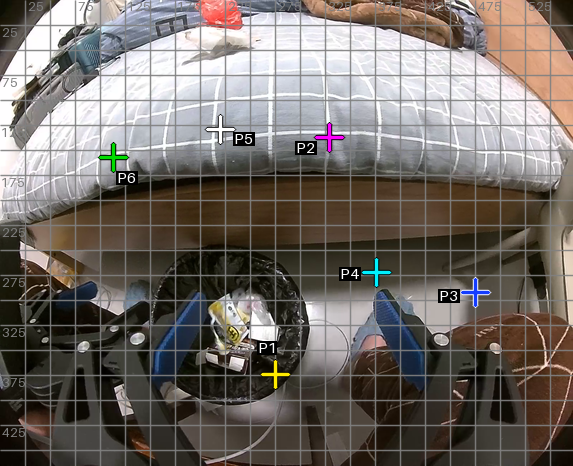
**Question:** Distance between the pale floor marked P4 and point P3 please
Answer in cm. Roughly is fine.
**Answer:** about 41 centimeters

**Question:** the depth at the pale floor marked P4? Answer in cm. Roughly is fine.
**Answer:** about 61 centimeters

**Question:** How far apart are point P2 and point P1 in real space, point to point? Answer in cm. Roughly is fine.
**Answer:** about 34 centimeters

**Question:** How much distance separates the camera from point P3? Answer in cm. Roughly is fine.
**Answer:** about 55 centimeters

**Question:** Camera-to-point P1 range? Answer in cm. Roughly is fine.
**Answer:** about 30 centimeters

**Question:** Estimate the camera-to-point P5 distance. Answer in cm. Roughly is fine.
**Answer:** about 17 centimeters

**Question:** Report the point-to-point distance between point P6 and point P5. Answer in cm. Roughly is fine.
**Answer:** about 12 centimeters

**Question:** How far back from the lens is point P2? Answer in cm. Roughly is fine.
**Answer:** about 17 centimeters

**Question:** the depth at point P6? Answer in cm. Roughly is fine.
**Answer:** about 16 centimeters

